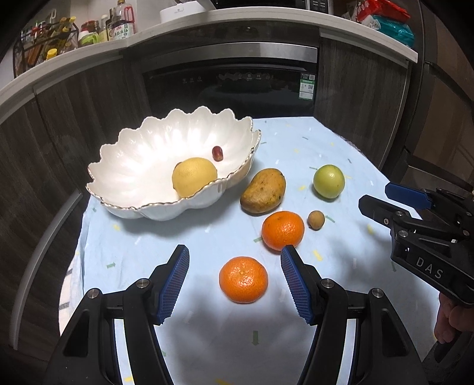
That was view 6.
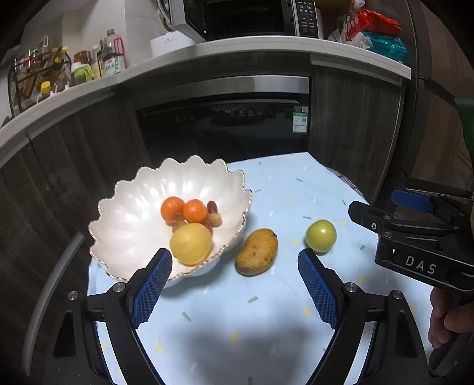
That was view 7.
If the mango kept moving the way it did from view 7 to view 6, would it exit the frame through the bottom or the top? The top
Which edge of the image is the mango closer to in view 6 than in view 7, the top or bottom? Top
